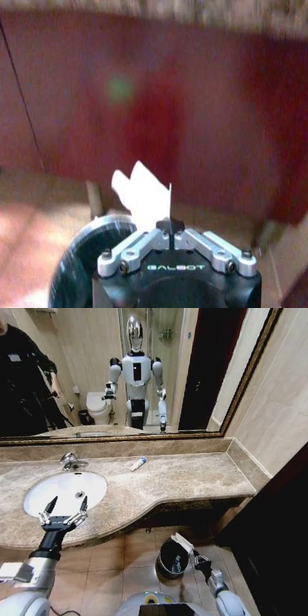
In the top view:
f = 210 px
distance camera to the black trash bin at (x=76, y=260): 18in
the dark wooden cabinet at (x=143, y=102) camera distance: 19in
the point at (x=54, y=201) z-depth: 32in
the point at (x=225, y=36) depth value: 15in
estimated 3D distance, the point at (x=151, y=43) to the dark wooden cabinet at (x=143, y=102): 4in
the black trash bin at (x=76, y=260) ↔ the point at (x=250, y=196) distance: 17in
